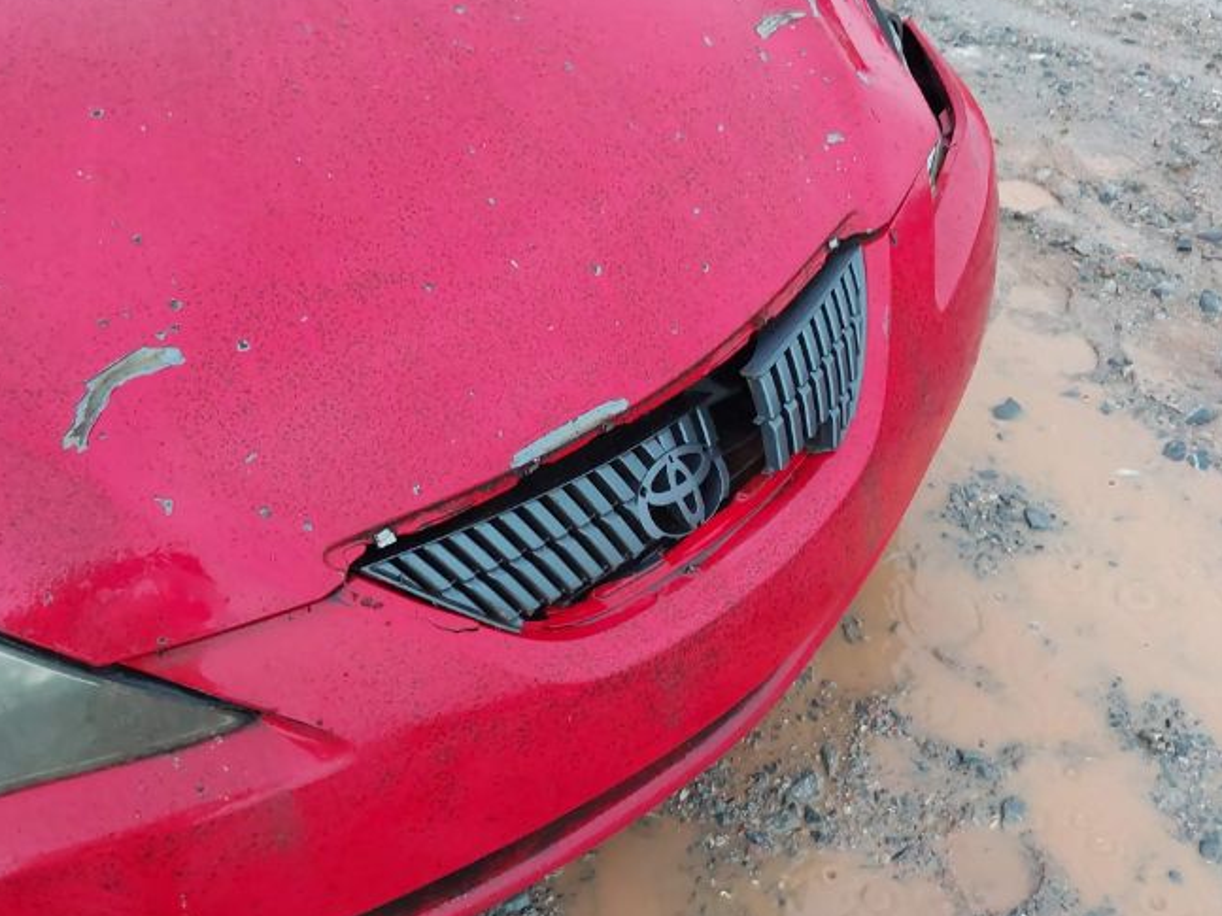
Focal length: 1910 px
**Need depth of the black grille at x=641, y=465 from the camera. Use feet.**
6.7 feet.

